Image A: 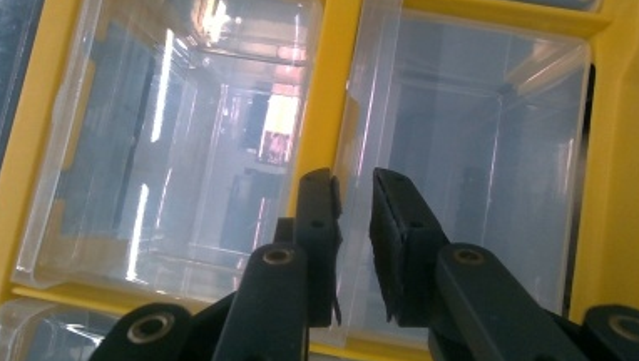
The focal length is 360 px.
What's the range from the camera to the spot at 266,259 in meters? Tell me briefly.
0.066 meters or so.
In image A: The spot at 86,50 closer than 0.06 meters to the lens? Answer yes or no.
No.
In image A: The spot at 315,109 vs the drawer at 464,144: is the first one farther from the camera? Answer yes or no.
No.
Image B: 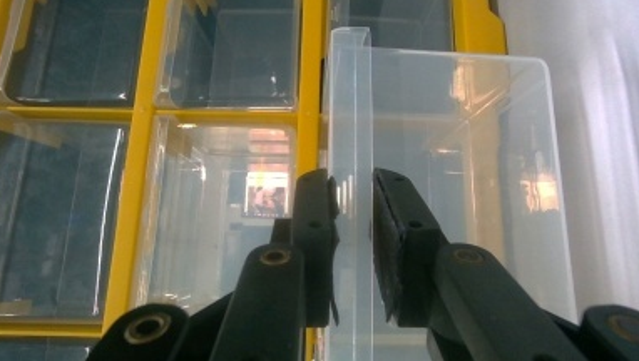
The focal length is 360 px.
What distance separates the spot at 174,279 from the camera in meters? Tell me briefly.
Around 0.197 meters.
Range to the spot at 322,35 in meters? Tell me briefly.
Estimated at 0.216 meters.
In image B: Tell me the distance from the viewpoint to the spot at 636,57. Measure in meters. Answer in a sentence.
That's 0.124 meters.
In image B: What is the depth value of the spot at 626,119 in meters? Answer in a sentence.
The spot at 626,119 sits about 0.127 meters away.
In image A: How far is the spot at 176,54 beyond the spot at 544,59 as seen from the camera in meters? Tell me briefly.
0.034 meters behind.
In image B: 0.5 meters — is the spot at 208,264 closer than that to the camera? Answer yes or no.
Yes.
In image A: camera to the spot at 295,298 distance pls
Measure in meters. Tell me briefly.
0.056 meters.
